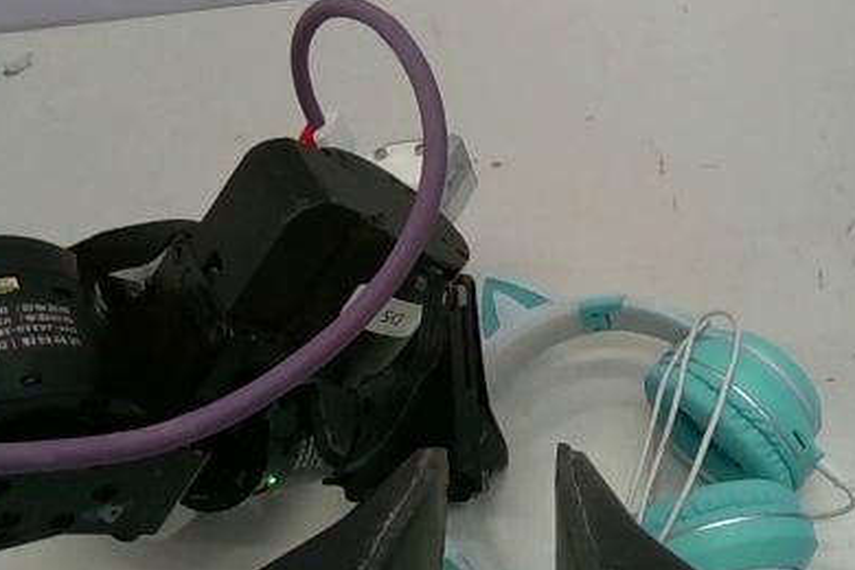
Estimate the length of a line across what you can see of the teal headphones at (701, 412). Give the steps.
Actual span ≈ 9.9 cm
Opposite edges: (631, 485), (768, 343)
Apparent span = sqrt((768 - 631)^2 + (485 - 343)^2) = 197 px
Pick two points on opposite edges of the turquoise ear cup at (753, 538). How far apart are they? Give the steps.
Actual span ≈ 5.6 cm
Opposite edges: (690, 500), (802, 568)
Apparent span = sqrt((802 - 690)^2 + (568 - 500)^2) = 131 px
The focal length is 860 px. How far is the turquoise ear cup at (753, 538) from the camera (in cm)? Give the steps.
Depth = focal length * actual span / apparent span = 860 * 5.6 / 131 = 36.8 cm
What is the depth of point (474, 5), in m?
0.689
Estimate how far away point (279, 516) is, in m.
0.471
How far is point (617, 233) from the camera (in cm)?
54.1
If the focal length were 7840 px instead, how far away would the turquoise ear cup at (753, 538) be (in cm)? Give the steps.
Depth = focal length * actual span / apparent span = 7840 * 5.6 / 131 = 335.1 cm
